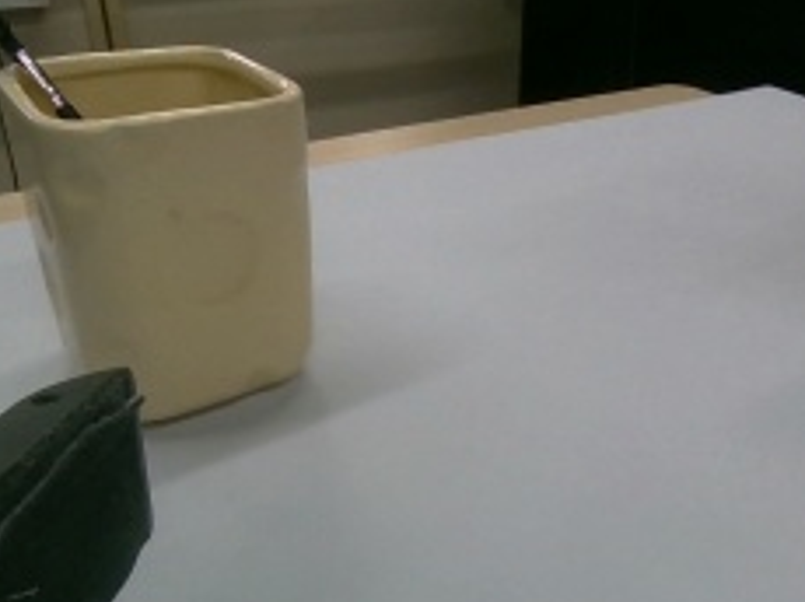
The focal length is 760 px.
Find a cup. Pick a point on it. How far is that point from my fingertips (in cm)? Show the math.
Where the fingertips would meet: pixel (489, 396), depth ≈ 11.4 cm
Cup: pixel (162, 180), depth ≈ 21.9 cm
Forward = object depth − fingertip depth = 21.9 − 11.4 = 10.5 cm
Right of the fingertips ≈ -8.5 cm
Down from the fingertips ≈ -5.5 cm
Total distance = √(forward² + right² + down²) = √(10.5² + (-8.5)² + (-5.5)²) = 14.6 cm
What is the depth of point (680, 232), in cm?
42.1
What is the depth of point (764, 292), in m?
0.369
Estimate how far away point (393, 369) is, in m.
0.303
